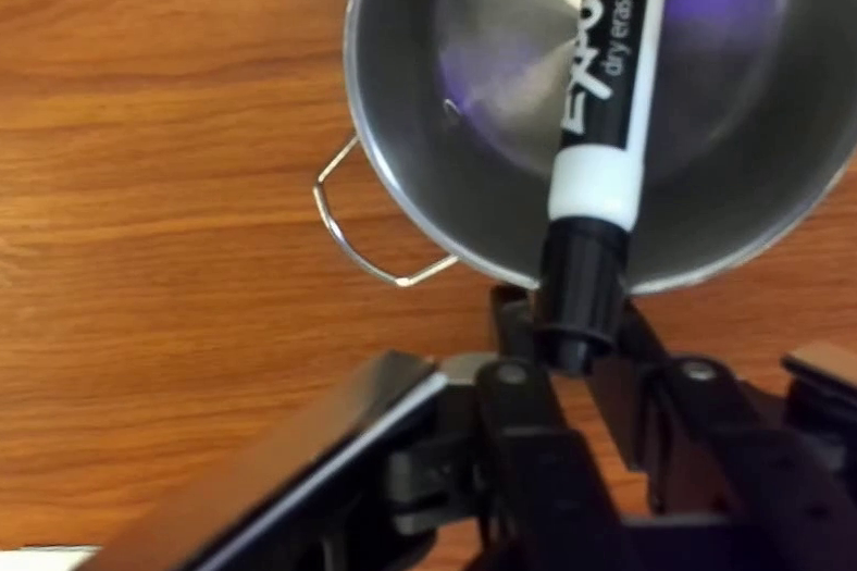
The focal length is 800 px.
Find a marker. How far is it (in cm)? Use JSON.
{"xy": [617, 41], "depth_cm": 15.9}
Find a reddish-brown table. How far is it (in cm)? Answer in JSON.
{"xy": [60, 126], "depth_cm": 25.2}
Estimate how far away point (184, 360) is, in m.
0.277
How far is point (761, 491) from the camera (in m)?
0.090
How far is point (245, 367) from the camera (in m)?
0.274
